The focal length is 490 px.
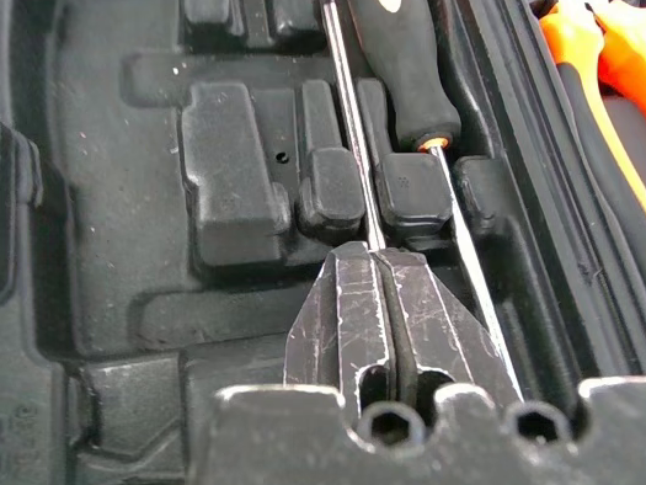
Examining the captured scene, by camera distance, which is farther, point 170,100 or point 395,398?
point 170,100

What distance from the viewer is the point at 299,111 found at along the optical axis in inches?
5.35

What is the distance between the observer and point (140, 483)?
0.319 feet

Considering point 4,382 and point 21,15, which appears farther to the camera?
point 21,15

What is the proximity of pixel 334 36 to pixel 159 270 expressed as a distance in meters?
0.081

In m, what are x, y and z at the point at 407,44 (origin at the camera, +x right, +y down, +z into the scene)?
(0.025, -0.057, 0.141)

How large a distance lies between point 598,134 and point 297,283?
9.3 centimetres

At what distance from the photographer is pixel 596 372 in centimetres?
11.0

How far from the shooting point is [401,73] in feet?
0.457

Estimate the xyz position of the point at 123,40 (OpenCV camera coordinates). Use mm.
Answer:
(-60, -61, 148)

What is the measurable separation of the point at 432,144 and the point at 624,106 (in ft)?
0.226

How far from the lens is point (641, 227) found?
0.412ft

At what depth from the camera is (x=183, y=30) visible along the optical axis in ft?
0.476

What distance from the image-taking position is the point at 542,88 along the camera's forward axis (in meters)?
0.137

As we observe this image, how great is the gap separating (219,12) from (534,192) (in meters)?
0.102

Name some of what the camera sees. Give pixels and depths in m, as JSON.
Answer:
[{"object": "screwdriver", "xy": [406, 47], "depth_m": 0.141}]

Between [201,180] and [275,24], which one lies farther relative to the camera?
[275,24]

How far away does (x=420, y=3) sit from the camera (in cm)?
14.7
